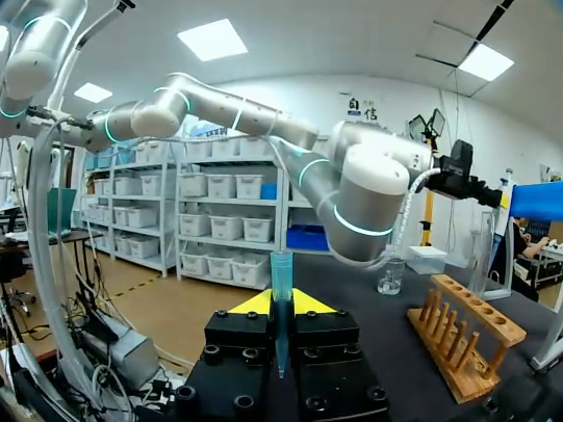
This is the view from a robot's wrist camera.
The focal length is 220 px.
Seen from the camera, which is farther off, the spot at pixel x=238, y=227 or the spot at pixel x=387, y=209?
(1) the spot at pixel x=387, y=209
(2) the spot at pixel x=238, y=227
(2) the spot at pixel x=238, y=227

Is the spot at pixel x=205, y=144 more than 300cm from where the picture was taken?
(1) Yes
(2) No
(2) No

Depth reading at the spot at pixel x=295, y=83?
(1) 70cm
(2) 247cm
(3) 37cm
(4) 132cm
(2) 247cm

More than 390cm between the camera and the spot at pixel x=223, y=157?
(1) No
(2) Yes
(1) No

